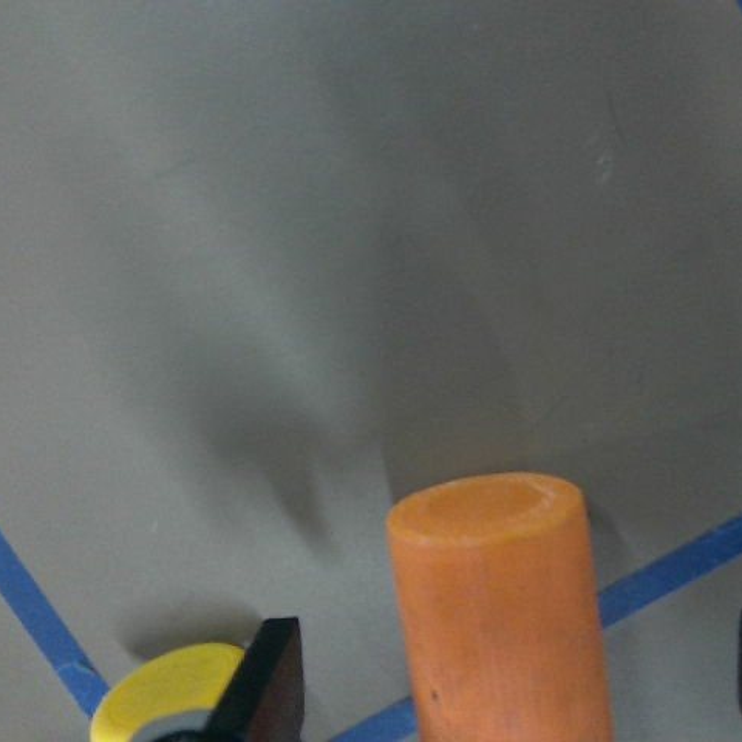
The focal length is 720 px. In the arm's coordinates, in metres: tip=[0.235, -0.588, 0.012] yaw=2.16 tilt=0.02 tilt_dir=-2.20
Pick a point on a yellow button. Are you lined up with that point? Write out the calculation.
Yellow button: at (184, 680)
Going straight down, the gripper lands at: (514, 630)
Gap right in the image: about -0.082 m
Gap up in the image: about -0.020 m
Image right, in the arm's axes = (cos(yaw), sin(yaw)) = (cos(2.16), sin(2.16)) = (-0.556, 0.831)
Image up, in the arm's axes = (-sin(yaw), cos(yaw)) = (-0.831, -0.556)
Move = gap right * image right + gap up * image up = -0.082 * (-0.556, 0.831) + (-0.020) * (-0.831, -0.556) = (0.062, -0.057) m
New position = tip + move = (0.235, -0.588) + (0.062, -0.057) = (0.297, -0.645) m
Distance to move = sqrt(0.062^2 + (-0.057)^2) = 0.084 m
Lined up (within 0.02 m)? 0.084 >= 0.02, so no
